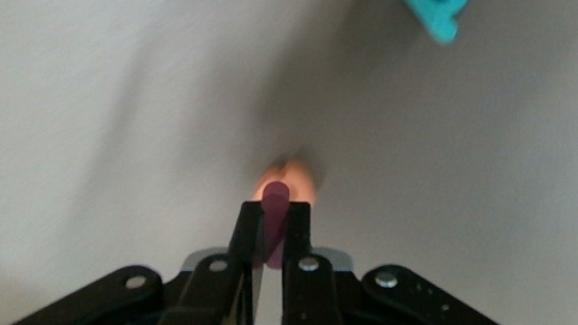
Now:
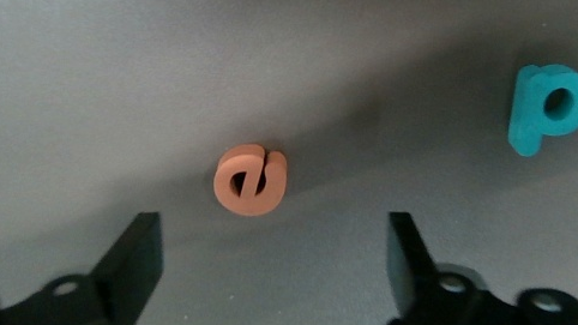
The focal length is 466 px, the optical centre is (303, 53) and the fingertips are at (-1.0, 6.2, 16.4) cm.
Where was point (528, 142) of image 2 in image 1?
[443, 27]
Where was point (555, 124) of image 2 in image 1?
[451, 1]
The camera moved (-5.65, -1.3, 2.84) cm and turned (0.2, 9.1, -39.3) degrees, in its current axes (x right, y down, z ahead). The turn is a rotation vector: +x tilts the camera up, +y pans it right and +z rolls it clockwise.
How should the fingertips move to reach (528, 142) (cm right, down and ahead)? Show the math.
Same point in image 1: (443, 27)
Lens distortion: small
With the camera's turn undone = (443, 27) rotated by (-0.2, -9.1, 39.3) degrees = (356, 97)
Disparity in x = 356 - 528 = -172 px
Pixels from centre = 356 - 303 = 53 px
Depth = (focal length * move right - pixels from centre * move ahead) / disparity = (466 * (-5.65) - 53 * 2.84) / (-172) = (-2632.9 - 150.52) / (-172) = -2783.42 / (-172) = 16.2 cm
Right of the camera = (x - centre x) * depth / focal length = (528 - 303) * 16.2 / 466 = 7.8 cm
Down from the camera = (y - centre y) * depth / focal length = (142 - 53) * 16.2 / 466 = 3.1 cm
From the fingertips = (right, down, depth) - fingertips = (7.8, 3.1, 16.2) - (-1.0, 6.2, 16.4) = (8.8, -3.1, -0.2) cm
Between the fingers? no
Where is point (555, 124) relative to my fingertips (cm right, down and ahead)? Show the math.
Same point in image 1: (451, 1)
Lens distortion: small
With the camera's turn undone = (451, 1) rotated by (-0.2, -9.1, 39.3) degrees = (377, 82)
Disparity in x = 377 - 555 = -178 px
Pixels from centre = 377 - 303 = 74 px
Depth = (focal length * move right - pixels from centre * move ahead) / disparity = (466 * (-5.65) - 74 * 2.84) / (-178) = (-2632.9 - 210.16) / (-178) = -2843.06 / (-178) = 16.0 cm
Right of the camera = (x - centre x) * depth / focal length = (555 - 303) * 16.0 / 466 = 8.7 cm
Down from the camera = (y - centre y) * depth / focal length = (124 - 53) * 16.0 / 466 = 2.4 cm
From the fingertips = (right, down, depth) - fingertips = (8.7, 2.4, 16.0) - (-1.0, 6.2, 16.4) = (9.7, -3.8, -0.4) cm
Between the fingers? no
